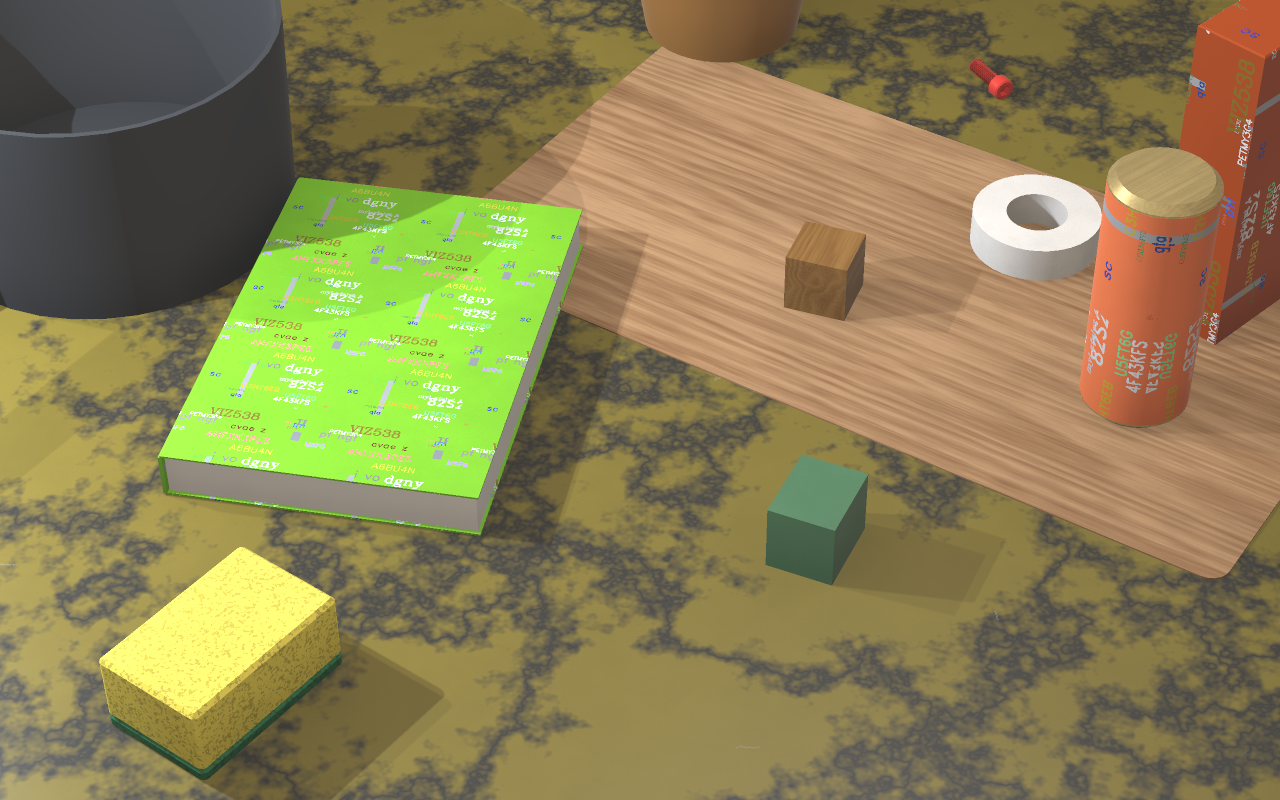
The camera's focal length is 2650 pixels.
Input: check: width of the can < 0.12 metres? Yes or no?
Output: Yes
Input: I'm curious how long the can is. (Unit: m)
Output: 0.14
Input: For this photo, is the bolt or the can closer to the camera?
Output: can
